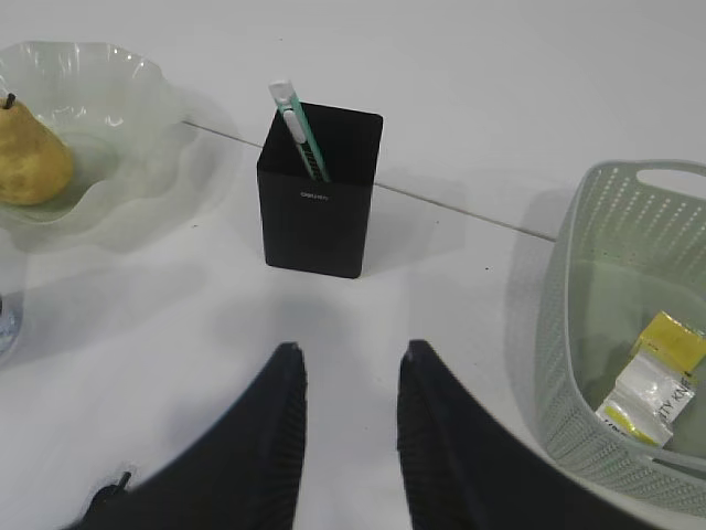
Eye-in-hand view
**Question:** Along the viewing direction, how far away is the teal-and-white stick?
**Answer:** Roughly 392mm

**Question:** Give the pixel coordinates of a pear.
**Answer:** column 31, row 156

